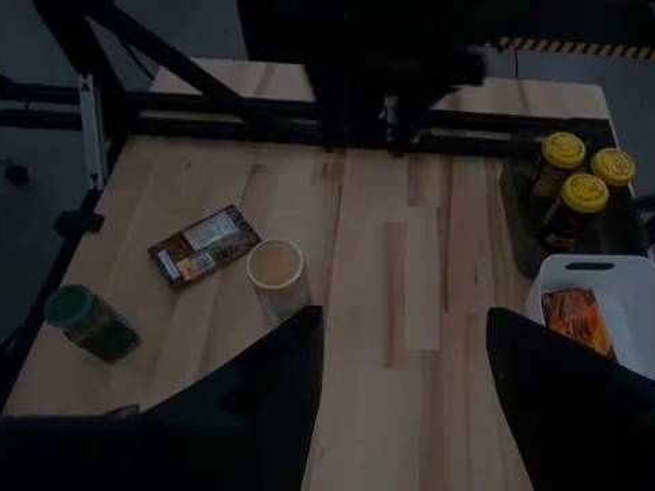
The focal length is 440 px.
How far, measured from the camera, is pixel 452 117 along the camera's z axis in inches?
27.03

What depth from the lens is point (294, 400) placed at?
7.8cm

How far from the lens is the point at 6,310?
1490mm

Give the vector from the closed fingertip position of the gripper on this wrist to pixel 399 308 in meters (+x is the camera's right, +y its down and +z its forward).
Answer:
(0.069, 0.059, 0.431)

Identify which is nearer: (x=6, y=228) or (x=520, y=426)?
(x=520, y=426)

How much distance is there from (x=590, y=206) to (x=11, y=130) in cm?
217.6

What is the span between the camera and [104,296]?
0.57 m

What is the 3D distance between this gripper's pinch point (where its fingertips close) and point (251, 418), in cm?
5.7

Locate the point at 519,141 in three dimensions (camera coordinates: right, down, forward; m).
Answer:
(0.291, -0.159, 0.645)

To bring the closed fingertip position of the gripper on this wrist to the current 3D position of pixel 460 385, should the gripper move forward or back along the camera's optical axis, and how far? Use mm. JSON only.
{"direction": "forward", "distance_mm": 380}

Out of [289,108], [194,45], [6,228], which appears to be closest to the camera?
[289,108]

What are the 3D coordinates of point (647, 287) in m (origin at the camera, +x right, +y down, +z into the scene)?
(0.369, 0.048, 0.474)

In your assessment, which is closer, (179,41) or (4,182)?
(4,182)

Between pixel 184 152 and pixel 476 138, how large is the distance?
1.464 ft

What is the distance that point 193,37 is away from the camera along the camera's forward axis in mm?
2249

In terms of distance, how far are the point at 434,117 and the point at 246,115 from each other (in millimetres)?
289

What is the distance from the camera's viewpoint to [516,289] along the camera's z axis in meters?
0.54

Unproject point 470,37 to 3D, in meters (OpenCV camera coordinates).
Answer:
(0.102, -0.148, 0.305)

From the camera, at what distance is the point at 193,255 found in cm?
57.6

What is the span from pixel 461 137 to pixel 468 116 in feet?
0.15

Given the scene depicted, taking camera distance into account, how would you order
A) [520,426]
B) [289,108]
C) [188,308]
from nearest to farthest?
[520,426] < [188,308] < [289,108]

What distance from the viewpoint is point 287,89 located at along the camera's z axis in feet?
2.47

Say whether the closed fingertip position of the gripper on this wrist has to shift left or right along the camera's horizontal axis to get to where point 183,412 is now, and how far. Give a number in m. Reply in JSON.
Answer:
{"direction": "left", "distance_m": 0.040}

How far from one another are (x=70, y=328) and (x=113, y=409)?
0.368ft

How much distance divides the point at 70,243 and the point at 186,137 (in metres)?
0.22

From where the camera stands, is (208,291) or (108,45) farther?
(108,45)

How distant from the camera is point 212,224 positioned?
0.60 metres
